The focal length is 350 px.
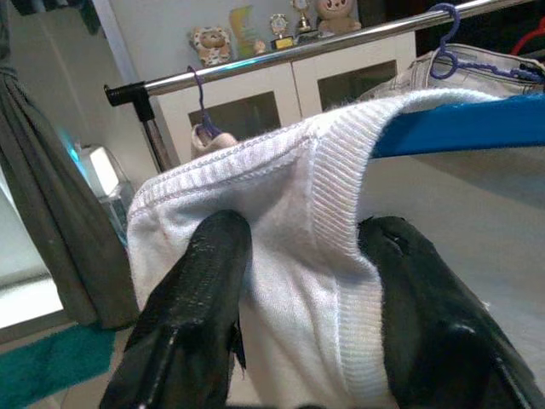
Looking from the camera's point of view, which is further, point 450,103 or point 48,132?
point 48,132

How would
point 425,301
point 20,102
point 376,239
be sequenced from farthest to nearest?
1. point 20,102
2. point 376,239
3. point 425,301

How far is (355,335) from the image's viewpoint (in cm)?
7.8

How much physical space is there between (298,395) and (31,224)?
125.6 centimetres

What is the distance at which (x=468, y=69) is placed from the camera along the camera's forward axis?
1.747ft

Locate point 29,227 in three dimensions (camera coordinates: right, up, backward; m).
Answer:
(-0.794, -0.082, -1.084)

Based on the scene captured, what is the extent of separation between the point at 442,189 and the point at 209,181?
6.4cm

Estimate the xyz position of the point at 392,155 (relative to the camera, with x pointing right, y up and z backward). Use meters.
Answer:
(0.026, 0.011, -0.077)

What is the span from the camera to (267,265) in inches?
3.74

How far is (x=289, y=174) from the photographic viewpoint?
81 mm

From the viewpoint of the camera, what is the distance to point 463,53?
53.9 centimetres

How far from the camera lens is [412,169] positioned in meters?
0.090

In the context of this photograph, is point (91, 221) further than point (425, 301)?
Yes

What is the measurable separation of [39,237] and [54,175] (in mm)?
220

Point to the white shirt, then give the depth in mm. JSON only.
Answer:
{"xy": [280, 196], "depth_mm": 86}

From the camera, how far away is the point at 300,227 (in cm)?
8.2

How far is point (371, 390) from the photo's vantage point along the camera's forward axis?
74mm
